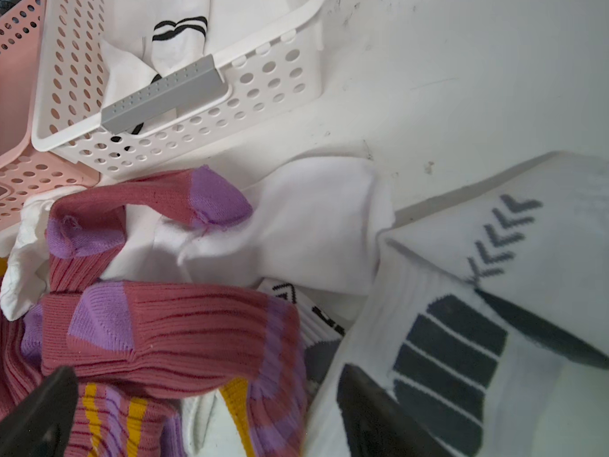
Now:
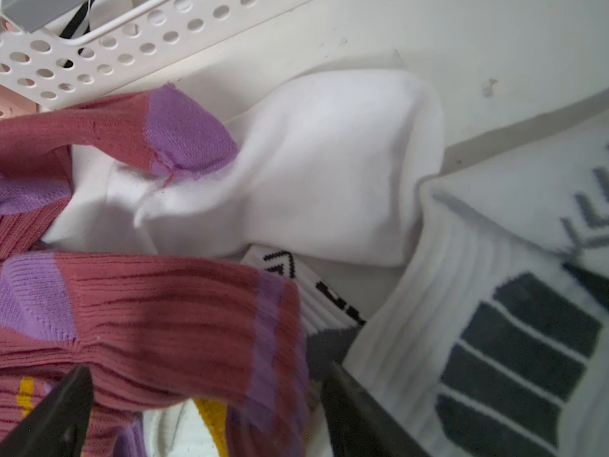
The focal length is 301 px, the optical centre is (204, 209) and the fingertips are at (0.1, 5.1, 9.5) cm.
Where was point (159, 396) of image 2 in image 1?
[198, 381]
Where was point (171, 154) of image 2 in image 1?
[206, 213]
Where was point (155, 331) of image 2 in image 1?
[196, 335]
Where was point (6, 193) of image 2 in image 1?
[85, 240]
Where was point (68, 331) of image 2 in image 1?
[128, 342]
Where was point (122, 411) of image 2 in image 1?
[168, 401]
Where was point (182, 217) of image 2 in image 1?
[212, 258]
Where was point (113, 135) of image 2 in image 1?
[166, 200]
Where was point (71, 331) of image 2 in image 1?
[130, 343]
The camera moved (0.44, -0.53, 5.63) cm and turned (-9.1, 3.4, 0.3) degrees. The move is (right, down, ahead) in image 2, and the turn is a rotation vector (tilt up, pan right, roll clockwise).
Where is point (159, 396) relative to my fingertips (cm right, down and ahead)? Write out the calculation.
Same point in image 1: (198, 381)
Lens distortion: small
Without the rotation = (198, 381) rotated by (9.1, -3.4, -0.3) degrees = (182, 323)
Shift in y = 323 - 396 = -73 px
Pixels from centre = 323 - 209 = 114 px
Depth = (focal length · move down - pixels from centre · move ahead) / shift = (301 · (-0.53) - 114 · 5.63) / (-73) = (-159.53 - 641.82) / (-73) = -801.35 / (-73) = 11.0 cm
Right of the camera ≈ -1.7 cm
Down from the camera ≈ 6.4 cm
Offset = (right, down, depth) - fingertips = (-1.7, 6.4, 11.0) - (0.1, 5.1, 9.5) = (-1.8, 1.3, 1.5) cm
Between the fingers? no
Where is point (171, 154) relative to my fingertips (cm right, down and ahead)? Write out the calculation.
Same point in image 1: (206, 213)
Lens distortion: small
Without the rotation = (206, 213) rotated by (9.1, -3.4, -0.3) degrees = (188, 165)
Shift in x = 188 - 171 = 17 px
Pixels from centre = 188 - 204 = -16 px
Depth = (focal length · move right - pixels from centre · move ahead) / shift = (301 · 0.44 - (-16) · 5.63) / 17 = (132.44 - (-90.08)) / 17 = 222.52 / 17 = 13.1 cm
Right of the camera ≈ -1.5 cm
Down from the camera ≈ -2.2 cm
Offset = (right, down, depth) - fingertips = (-1.5, -2.2, 13.1) - (0.1, 5.1, 9.5) = (-1.6, -7.3, 3.6) cm
Between the fingers? no
